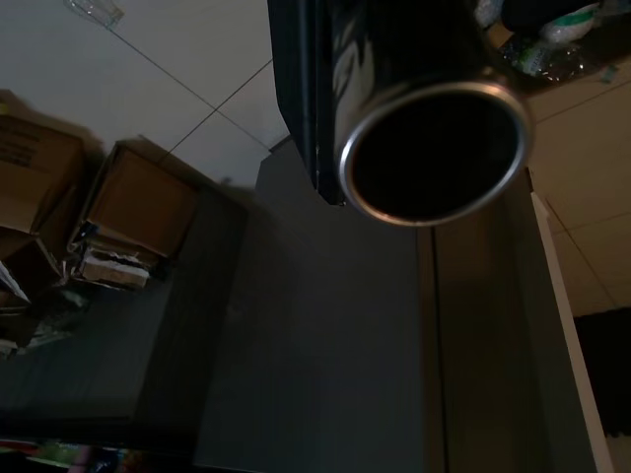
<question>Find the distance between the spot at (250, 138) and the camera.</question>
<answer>Relative to the camera, the spot at (250, 138) sits at a depth of 103.9 cm.</answer>
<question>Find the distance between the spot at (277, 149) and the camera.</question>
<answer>Relative to the camera, the spot at (277, 149) sits at a depth of 106.2 cm.</answer>
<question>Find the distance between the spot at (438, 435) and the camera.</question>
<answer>Relative to the camera, the spot at (438, 435) sits at a depth of 50.1 cm.</answer>
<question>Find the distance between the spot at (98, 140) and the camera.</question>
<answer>Relative to the camera, the spot at (98, 140) sits at a depth of 109.0 cm.</answer>
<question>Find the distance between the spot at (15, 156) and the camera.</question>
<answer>Relative to the camera, the spot at (15, 156) sits at a depth of 95.7 cm.</answer>
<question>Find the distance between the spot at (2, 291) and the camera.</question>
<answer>Relative to the camera, the spot at (2, 291) sits at a depth of 98.4 cm.</answer>
